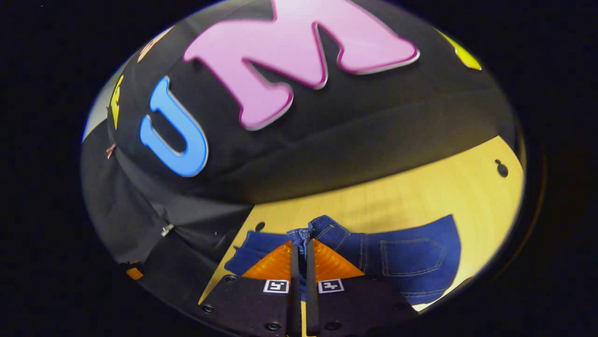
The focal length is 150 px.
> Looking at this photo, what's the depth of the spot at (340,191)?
46.8cm
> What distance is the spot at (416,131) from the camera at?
23.7cm
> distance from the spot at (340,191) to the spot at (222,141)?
38.2cm
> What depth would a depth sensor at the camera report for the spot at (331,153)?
32.1cm
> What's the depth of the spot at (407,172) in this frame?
36.3cm
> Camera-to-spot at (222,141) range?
31.5cm
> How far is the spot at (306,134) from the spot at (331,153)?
7.8cm
